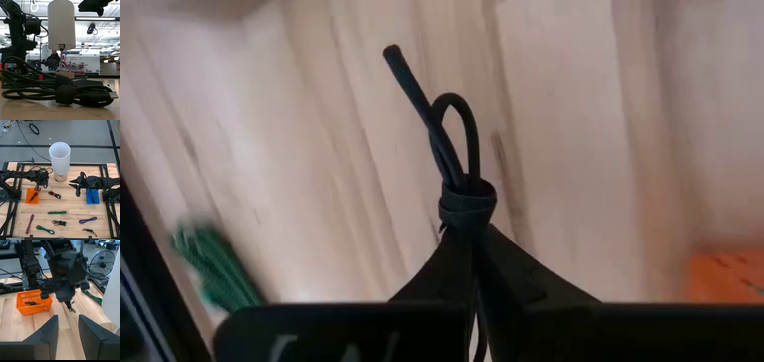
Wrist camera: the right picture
The spot at pixel [353, 270] is at a depth of 18.4 centimeters.
The scene depth at the spot at pixel [419, 289] is 6.4 centimeters.
Of the spot at pixel [392, 254] and the spot at pixel [681, 102], nearest the camera position is the spot at pixel [681, 102].
